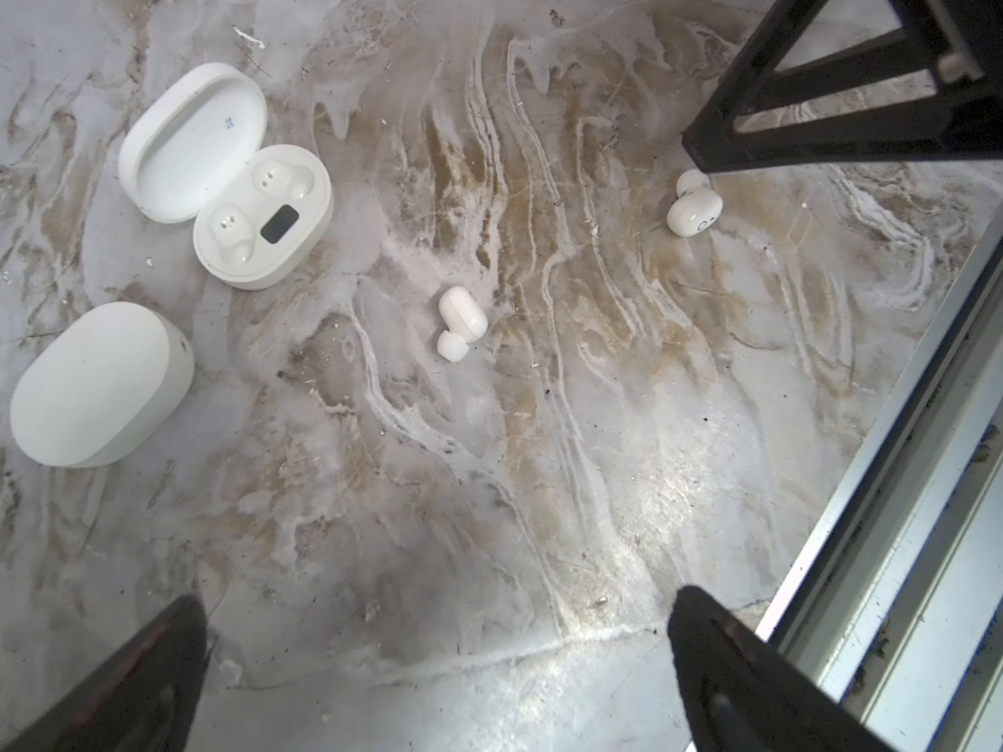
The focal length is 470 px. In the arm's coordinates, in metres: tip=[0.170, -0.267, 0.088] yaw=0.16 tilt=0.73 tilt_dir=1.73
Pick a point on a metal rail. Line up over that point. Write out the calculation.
Metal rail: at (972, 493)
Spot straight below the gripper: (431, 564)
Error right in the picture ≈ 0.207 m
Error up in the picture ≈ 0.021 m
Picture right, in the arm's axes = (cos(yaw), sin(yaw)) = (cos(0.16), sin(0.16)) = (0.987, 0.159)
Picture up, in the arm's axes = (-sin(yaw), cos(yaw)) = (-0.159, 0.987)
Move = error right * picture right + error up * picture up = 0.207 * (0.987, 0.159) + 0.021 * (-0.159, 0.987) = (0.201, 0.054) m
Target = tip + move = (0.170, -0.267) + (0.201, 0.054) = (0.371, -0.213) m
Distance to move = sqrt(0.201^2 + 0.054^2) = 0.208 m
Lined up before the move (within 0.02 m)? 0.208 >= 0.02, so no
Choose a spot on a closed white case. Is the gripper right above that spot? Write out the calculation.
Closed white case: at (100, 385)
Spot straight below the gripper: (431, 564)
Error right in the picture ≈ -0.113 m
Error up in the picture ≈ 0.059 m
Picture right, in the arm's axes = (cos(yaw), sin(yaw)) = (cos(0.16), sin(0.16)) = (0.987, 0.159)
Picture up, in the arm's axes = (-sin(yaw), cos(yaw)) = (-0.159, 0.987)
Move = error right * picture right + error up * picture up = -0.113 * (0.987, 0.159) + 0.059 * (-0.159, 0.987) = (-0.121, 0.040) m
Target = tip + move = (0.170, -0.267) + (-0.121, 0.040) = (0.049, -0.227) m
Distance to move = sqrt((-0.121)^2 + 0.040^2) = 0.127 m
Lined up (within 0.02 m)? 0.127 >= 0.02, so no
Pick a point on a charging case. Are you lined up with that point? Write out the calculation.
Charging case: at (238, 219)
Spot straight below the gripper: (431, 564)
Error right in the picture ≈ -0.074 m
Error up in the picture ≈ 0.122 m
Picture right, in the arm's axes = (cos(yaw), sin(yaw)) = (cos(0.16), sin(0.16)) = (0.987, 0.159)
Picture up, in the arm's axes = (-sin(yaw), cos(yaw)) = (-0.159, 0.987)
Move = error right * picture right + error up * picture up = -0.074 * (0.987, 0.159) + 0.122 * (-0.159, 0.987) = (-0.092, 0.109) m
Target = tip + move = (0.170, -0.267) + (-0.092, 0.109) = (0.078, -0.158) m
Distance to move = sqrt((-0.092)^2 + 0.109^2) = 0.143 m
Lined up (within 0.02 m)? 0.143 >= 0.02, so no
